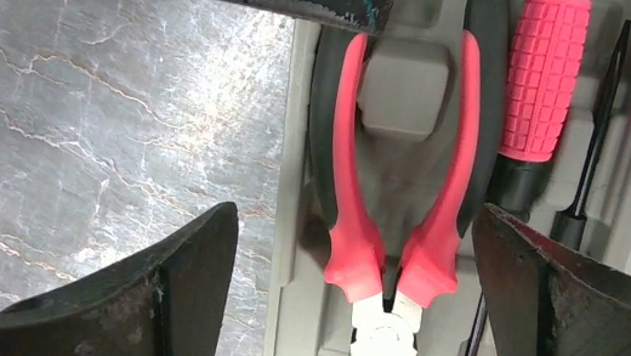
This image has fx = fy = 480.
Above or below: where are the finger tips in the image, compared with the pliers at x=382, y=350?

above

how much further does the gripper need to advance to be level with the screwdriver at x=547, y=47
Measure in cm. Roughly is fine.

4

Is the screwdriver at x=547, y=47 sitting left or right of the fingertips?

right

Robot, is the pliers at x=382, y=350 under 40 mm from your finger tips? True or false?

false

